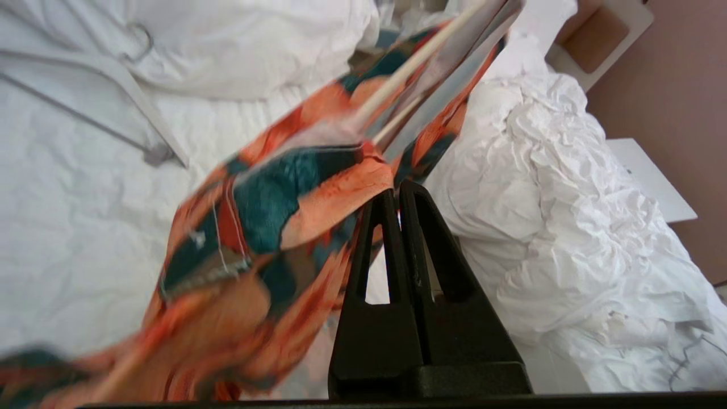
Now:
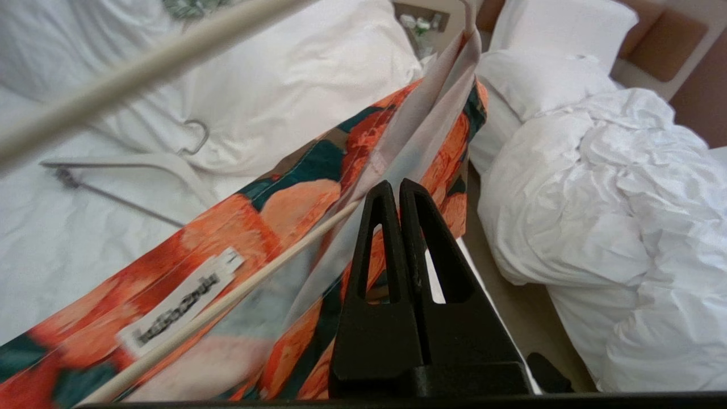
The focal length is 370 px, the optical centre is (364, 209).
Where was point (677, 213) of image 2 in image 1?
[569, 186]
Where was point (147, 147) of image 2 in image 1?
[80, 44]
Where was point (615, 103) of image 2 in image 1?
[543, 85]
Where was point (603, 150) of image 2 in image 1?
[525, 125]
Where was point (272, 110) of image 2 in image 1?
[226, 31]
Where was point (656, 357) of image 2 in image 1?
[531, 298]
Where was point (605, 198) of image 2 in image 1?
[519, 167]
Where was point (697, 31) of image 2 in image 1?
[622, 31]
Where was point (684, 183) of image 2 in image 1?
[581, 163]
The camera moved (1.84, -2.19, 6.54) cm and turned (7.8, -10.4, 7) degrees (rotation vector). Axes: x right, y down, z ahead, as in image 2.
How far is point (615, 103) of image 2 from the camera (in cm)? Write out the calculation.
Match in image 1: (543, 85)
Lens distortion: small
Without the rotation = (543, 85) rotated by (-7.8, 10.4, -7) degrees = (609, 103)
Disparity in x = 609 − 615 = -6 px, too small to triangulate
Depth by eye ≈ 142.1 cm
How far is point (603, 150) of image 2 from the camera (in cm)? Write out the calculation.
Match in image 1: (525, 125)
Lens distortion: small
Without the rotation = (525, 125) rotated by (-7.8, 10.4, -7) degrees = (597, 147)
Disparity in x = 597 − 603 = -6 px, too small to triangulate
Depth by eye ≈ 119.5 cm
